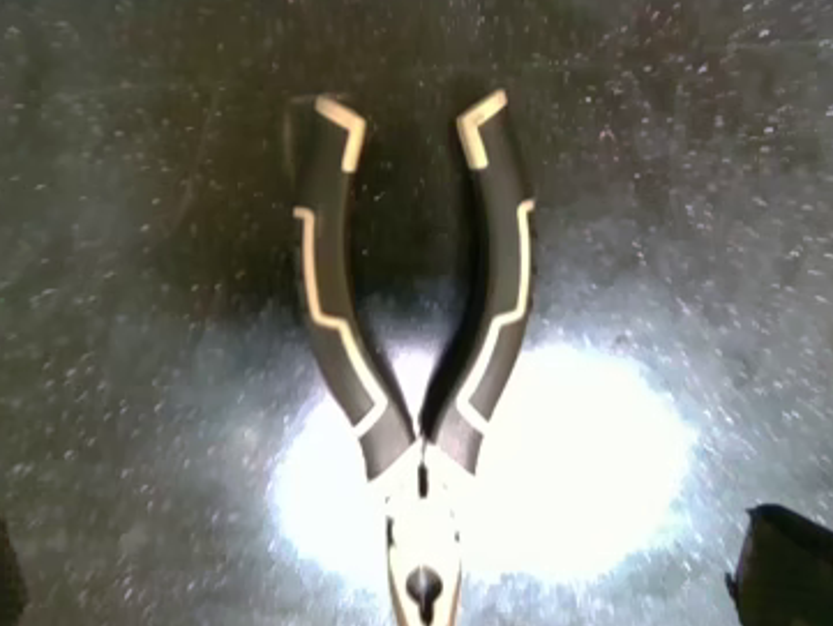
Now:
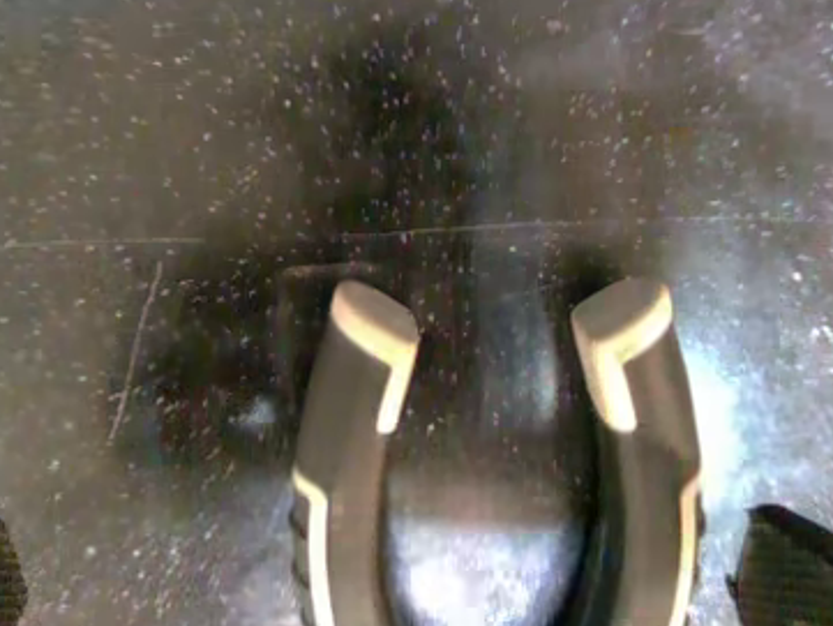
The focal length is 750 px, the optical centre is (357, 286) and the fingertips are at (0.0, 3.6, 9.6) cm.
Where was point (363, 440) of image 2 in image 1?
[334, 175]
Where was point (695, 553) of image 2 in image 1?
[530, 249]
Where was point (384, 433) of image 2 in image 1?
[347, 171]
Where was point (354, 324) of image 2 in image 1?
[328, 108]
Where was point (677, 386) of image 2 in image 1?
[510, 144]
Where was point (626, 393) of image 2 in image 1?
[480, 144]
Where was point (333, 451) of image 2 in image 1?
[317, 189]
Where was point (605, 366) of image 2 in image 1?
[467, 129]
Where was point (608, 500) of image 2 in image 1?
[480, 227]
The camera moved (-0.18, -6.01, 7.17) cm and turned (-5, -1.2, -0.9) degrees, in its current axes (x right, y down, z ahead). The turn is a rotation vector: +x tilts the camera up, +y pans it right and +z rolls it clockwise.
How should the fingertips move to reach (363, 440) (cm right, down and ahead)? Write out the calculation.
Match in image 1: (334, 175)
Lens distortion: small
Corrected for the turn = (334, 175) rotated by (5, 1.2, 0.9) degrees = (352, 107)
Parallax in y = 107 - 440 = -333 px
Pixels from centre = 107 - 286 = -179 px
Depth = (focal length * move down - pixels from centre * move ahead) / parallax = (750 * (-6.01) - (-179) * 7.17) / (-333) = (-4507.5 - (-1283.43)) / (-333) = -3224.07 / (-333) = 9.7 cm
Right of the camera = (x - centre x) * depth / focal length = (363 - 357) * 9.7 / 750 = 0.1 cm
Down from the camera = (y - centre y) * depth / focal length = (440 - 286) * 9.7 / 750 = 2.0 cm
From the fingertips = (right, down, depth) - fingertips = (0.1, 2.0, 9.7) - (0.0, 3.6, 9.6) = (0.1, -1.6, 0.1) cm
Between the fingers? maybe
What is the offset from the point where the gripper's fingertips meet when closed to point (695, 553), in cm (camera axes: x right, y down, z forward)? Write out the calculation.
Match in image 1: (530, 249)
Lens distortion: small
Corrected for the turn = (530, 249) rotated by (5, 1.2, 0.9) degrees = (549, 185)
Parallax in y = 185 - 553 = -368 px
Pixels from centre = 185 - 286 = -101 px
Depth = (focal length * move down - pixels from centre * move ahead) / parallax = (750 * (-6.01) - (-101) * 7.17) / (-368) = (-4507.5 - (-724.17)) / (-368) = -3783.33 / (-368) = 10.3 cm
Right of the camera = (x - centre x) * depth / focal length = (695 - 357) * 10.3 / 750 = 4.6 cm
Down from the camera = (y - centre y) * depth / focal length = (553 - 286) * 10.3 / 750 = 3.7 cm
From the fingertips = (right, down, depth) - fingertips = (4.6, 3.7, 10.3) - (0.0, 3.6, 9.6) = (4.6, 0.1, 0.7) cm
Between the fingers? maybe
